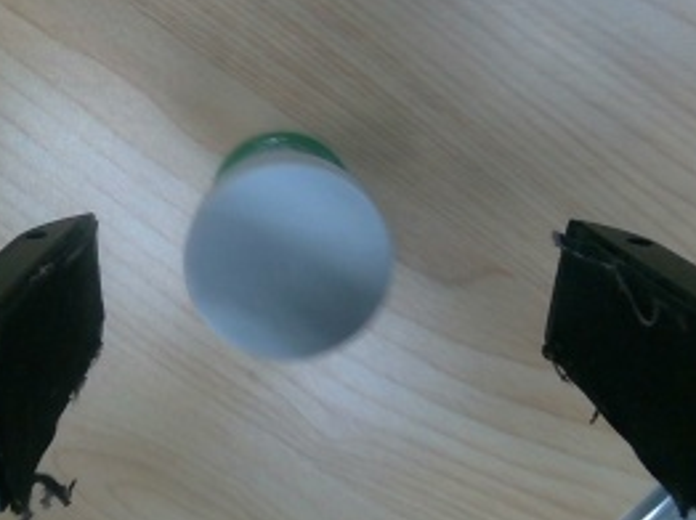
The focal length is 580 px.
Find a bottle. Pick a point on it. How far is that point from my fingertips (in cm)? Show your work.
Where the fingertips would meet: at (312, 256), depth: about 11.2 cm
Bottle: at (285, 258), depth: about 10.9 cm
Forward = object depth - fingertip depth = 10.9 - 11.2 = -0.3 cm
Right of the fingertips: about -0.5 cm
Down from the fingertips: about 0.0 cm
Total distance = sqrt(forward^2 + right^2 + down^2) = sqrt((-0.3)^2 + (-0.5)^2 + 0.0^2) = 0.6 cm
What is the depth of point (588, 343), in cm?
8.7
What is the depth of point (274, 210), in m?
0.107
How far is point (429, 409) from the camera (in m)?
0.180
